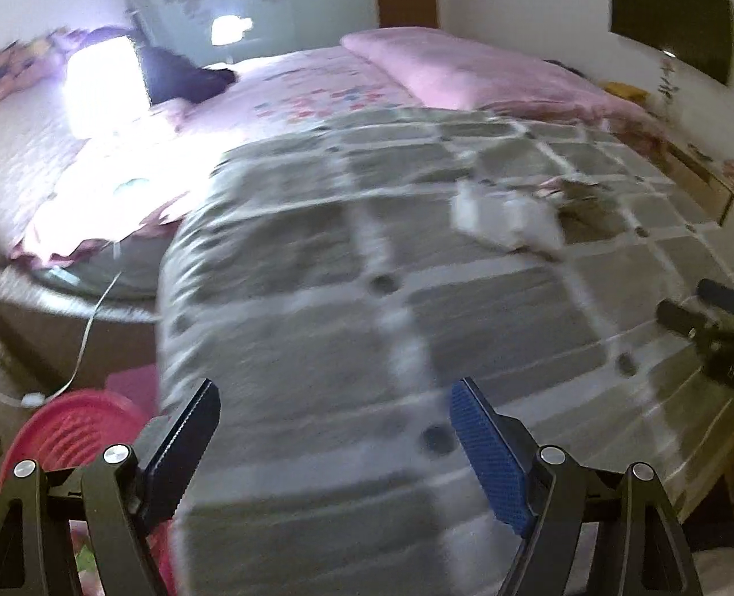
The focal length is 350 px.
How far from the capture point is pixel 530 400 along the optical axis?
16.0cm

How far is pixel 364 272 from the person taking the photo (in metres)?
0.221

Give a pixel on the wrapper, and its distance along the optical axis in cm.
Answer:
[504,218], 24.0 cm

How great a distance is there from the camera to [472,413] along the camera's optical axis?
0.099 metres

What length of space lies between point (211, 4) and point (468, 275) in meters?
3.697

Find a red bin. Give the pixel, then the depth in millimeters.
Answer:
(64, 445), 216 millimeters

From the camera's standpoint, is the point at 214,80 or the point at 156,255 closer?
the point at 156,255

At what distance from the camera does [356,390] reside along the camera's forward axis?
0.166 meters

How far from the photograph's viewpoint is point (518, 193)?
0.276 metres

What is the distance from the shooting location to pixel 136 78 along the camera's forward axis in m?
0.489

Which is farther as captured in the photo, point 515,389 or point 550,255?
point 550,255

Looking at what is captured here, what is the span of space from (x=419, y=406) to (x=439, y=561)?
7.4 centimetres

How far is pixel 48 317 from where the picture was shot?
0.530 m

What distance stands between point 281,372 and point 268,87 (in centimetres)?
132.2

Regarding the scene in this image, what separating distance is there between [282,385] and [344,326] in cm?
4.7

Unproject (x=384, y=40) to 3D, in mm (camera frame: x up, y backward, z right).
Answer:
(1138, -1265, 108)

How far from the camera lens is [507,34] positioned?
239.0cm

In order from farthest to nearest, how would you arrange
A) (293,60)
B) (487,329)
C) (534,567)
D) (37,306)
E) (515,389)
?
(293,60)
(37,306)
(487,329)
(515,389)
(534,567)

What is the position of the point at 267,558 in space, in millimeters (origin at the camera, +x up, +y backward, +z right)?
(-106, -110, -37)
